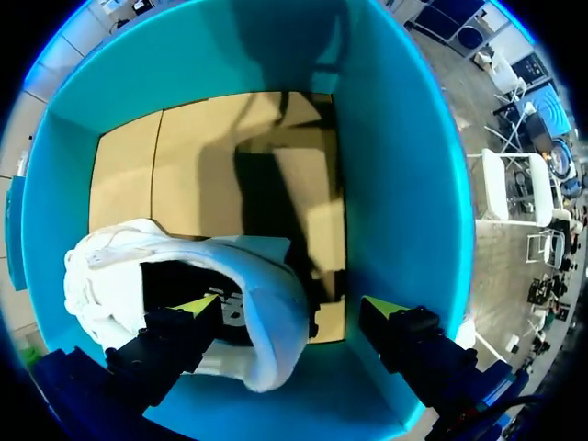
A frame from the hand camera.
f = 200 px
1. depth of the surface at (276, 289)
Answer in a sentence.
The surface at (276, 289) appears at a camera distance of 0.097 meters.
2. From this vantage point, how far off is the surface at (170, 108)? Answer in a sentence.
From the viewpoint of this photo, the surface at (170, 108) is 0.180 meters away.
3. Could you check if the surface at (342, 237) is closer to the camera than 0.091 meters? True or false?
false
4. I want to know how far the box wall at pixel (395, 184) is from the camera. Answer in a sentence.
Seen from the camera, the box wall at pixel (395, 184) lies at a depth of 0.098 meters.
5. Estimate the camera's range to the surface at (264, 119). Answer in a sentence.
Looking through the camera, the surface at (264, 119) is about 0.185 meters away.
